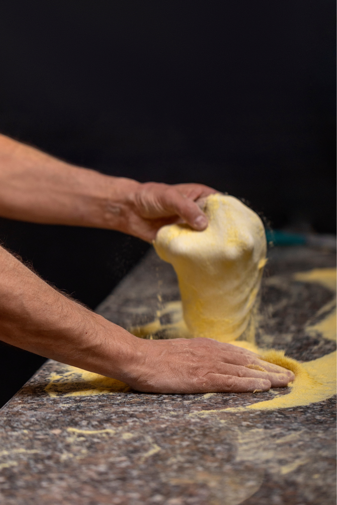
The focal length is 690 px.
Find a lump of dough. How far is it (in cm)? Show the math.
Pixel: (217, 267)
Opposite edges: (215, 339), (219, 193)
Apparent span = √((219 − 215)² + (339 − 193)²) = 146 px
Actual span ≈ 16.5 cm
Depth = focal length × actual span / apparent span = 690 × 16.5 / 146 = 78.0 cm
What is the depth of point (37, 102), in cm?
101.2
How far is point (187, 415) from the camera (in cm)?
59.4
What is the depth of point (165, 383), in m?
0.63
